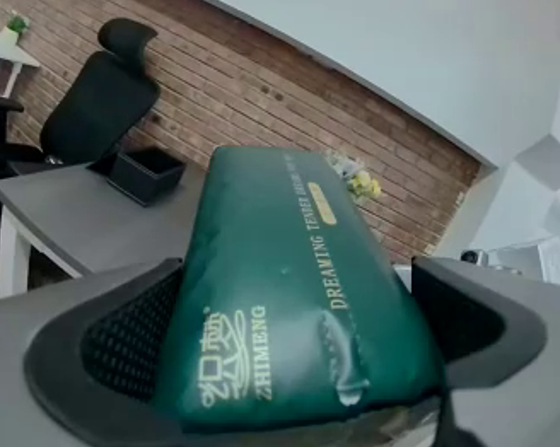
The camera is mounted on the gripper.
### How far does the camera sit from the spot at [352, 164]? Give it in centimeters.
83.2 centimeters.

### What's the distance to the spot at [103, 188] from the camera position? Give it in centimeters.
54.5 centimeters.

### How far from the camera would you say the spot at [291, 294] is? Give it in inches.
3.4 inches.

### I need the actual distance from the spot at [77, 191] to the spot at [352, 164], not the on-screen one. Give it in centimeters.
78.2 centimeters.

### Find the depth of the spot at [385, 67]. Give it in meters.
0.770 meters.

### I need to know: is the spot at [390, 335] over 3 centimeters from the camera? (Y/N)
Y.

